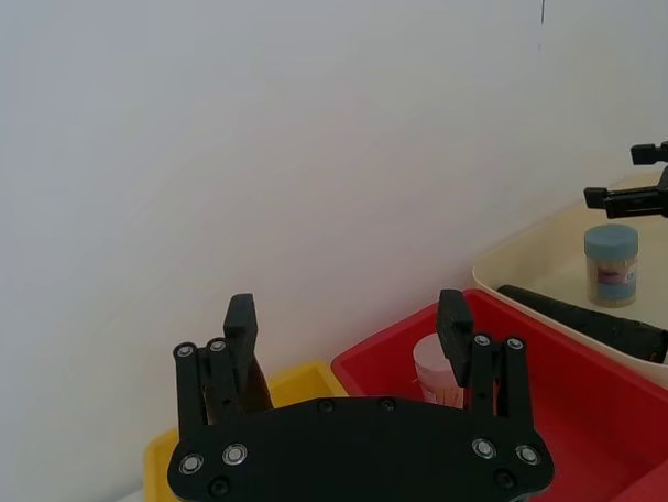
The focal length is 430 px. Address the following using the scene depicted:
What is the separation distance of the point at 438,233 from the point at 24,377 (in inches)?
16.16

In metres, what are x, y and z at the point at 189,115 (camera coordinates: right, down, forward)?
(-0.112, -0.106, 0.335)

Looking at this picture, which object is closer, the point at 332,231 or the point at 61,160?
the point at 61,160

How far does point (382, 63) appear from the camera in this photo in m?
0.386

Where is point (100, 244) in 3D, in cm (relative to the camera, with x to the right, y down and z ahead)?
(-18.5, -0.5, 34.2)

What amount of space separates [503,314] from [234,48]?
33.8 centimetres

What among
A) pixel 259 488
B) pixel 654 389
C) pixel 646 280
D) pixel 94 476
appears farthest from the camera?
pixel 646 280

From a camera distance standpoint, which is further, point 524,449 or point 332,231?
point 332,231

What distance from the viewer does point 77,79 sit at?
298 millimetres

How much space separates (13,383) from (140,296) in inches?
4.76

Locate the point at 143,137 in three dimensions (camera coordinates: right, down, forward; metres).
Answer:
(-0.145, -0.087, 0.328)

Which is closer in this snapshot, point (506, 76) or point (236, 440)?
point (236, 440)

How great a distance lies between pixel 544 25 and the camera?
1.458 feet

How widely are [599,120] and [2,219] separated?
2.035 feet

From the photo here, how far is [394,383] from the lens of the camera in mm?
447

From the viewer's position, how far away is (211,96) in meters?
0.337

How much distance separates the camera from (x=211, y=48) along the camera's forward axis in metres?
0.325

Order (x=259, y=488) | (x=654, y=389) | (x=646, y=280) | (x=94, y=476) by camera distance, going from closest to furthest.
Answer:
(x=259, y=488), (x=654, y=389), (x=94, y=476), (x=646, y=280)

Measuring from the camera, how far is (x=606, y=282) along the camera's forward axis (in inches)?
17.72

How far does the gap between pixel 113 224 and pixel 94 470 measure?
0.820 feet

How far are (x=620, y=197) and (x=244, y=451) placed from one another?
13.69 inches

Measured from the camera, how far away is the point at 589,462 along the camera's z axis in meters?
0.335

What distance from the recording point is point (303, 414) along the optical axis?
4.44 inches
